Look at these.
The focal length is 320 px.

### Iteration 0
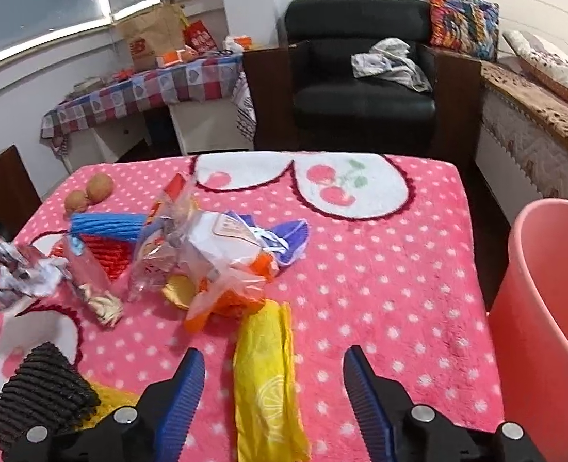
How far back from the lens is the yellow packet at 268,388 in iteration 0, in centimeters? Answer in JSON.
{"estimate_cm": 13.2}

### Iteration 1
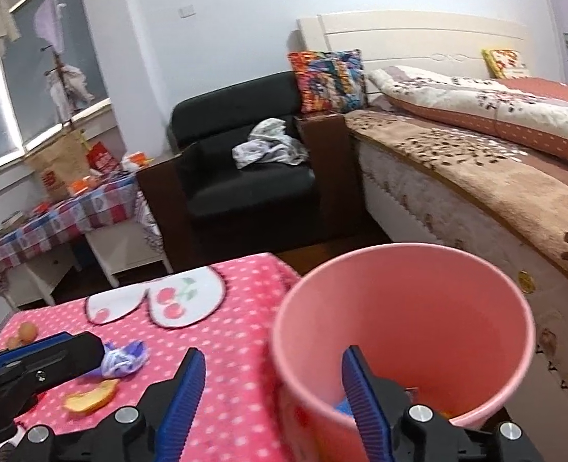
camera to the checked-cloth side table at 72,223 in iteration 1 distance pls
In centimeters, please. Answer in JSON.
{"estimate_cm": 130.0}
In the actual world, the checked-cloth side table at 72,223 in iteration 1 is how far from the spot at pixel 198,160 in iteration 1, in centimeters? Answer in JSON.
{"estimate_cm": 71.9}
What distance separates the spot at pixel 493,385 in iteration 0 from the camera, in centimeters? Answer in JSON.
{"estimate_cm": 12.8}
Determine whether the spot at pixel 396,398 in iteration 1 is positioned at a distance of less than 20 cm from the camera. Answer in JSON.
{"estimate": true}
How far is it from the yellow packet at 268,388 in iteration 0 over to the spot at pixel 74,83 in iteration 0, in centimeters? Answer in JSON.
{"estimate_cm": 225.2}
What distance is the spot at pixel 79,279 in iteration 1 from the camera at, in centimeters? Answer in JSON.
{"estimate_cm": 174.9}
